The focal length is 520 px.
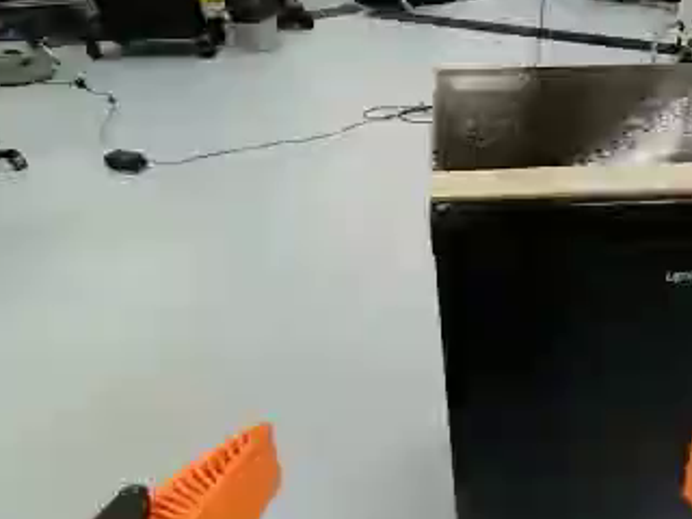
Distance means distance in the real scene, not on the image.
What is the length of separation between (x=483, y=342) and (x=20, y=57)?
176.56 inches

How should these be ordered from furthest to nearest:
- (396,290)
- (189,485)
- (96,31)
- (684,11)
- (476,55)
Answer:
(96,31) > (476,55) > (684,11) > (396,290) > (189,485)

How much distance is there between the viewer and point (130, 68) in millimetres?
4279

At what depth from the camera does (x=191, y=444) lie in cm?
123.5

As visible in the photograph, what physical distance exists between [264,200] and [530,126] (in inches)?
70.53

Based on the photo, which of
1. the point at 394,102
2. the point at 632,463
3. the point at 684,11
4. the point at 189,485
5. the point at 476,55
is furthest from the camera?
the point at 476,55

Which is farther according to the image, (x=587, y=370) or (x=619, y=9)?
(x=619, y=9)

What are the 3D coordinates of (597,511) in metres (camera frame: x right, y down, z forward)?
(0.320, 0.328, 0.581)

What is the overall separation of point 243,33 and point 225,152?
6.483ft

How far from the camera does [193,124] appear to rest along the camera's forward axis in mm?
3143

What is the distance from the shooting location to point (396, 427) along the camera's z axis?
45.76 inches

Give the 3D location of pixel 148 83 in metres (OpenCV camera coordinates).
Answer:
(-1.190, -1.088, 3.908)

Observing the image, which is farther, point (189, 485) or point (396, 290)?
point (396, 290)

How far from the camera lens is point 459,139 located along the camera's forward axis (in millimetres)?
519

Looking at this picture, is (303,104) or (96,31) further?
(96,31)

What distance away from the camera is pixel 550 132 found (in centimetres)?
50.9

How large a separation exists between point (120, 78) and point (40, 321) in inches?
106.97

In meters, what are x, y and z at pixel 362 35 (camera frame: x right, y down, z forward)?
(0.182, -1.854, 4.725)

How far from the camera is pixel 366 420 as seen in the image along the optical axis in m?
1.19

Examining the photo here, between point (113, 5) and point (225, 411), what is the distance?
12.454 ft

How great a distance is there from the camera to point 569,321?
0.43m

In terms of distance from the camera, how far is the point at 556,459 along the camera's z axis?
53.2 centimetres

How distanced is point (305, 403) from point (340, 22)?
4678 millimetres
